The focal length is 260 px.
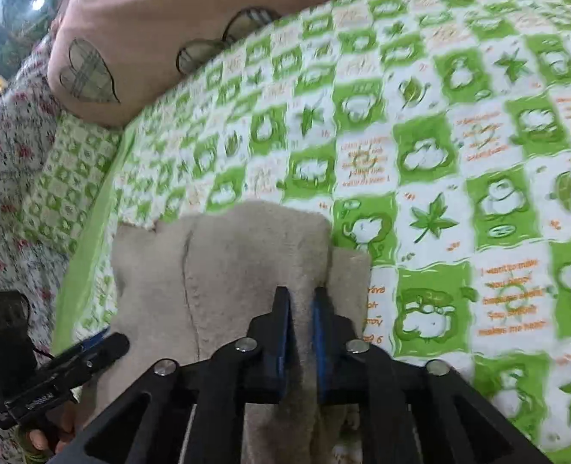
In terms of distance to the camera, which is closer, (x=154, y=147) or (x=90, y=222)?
(x=154, y=147)

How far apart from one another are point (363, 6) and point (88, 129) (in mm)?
644

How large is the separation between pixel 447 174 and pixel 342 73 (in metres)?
0.12

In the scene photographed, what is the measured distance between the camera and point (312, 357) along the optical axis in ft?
0.35

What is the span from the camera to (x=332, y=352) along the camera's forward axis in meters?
0.08

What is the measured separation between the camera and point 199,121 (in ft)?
0.94

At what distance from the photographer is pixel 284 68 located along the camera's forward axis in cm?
23.1

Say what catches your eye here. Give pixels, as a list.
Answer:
- beige garment [234, 253]

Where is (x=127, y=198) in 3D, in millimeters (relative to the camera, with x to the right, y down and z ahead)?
(-239, -49, 348)

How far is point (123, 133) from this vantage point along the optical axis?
0.52 metres

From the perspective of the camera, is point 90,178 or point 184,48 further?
point 90,178

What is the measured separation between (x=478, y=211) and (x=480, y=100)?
0.08 metres

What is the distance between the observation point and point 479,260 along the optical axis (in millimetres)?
99

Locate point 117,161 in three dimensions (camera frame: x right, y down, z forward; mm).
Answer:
(-367, -151, 476)

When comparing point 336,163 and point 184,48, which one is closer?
point 336,163

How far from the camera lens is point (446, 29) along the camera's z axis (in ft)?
0.44

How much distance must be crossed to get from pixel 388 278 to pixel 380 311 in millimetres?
18

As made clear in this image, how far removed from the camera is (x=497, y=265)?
0.301 ft
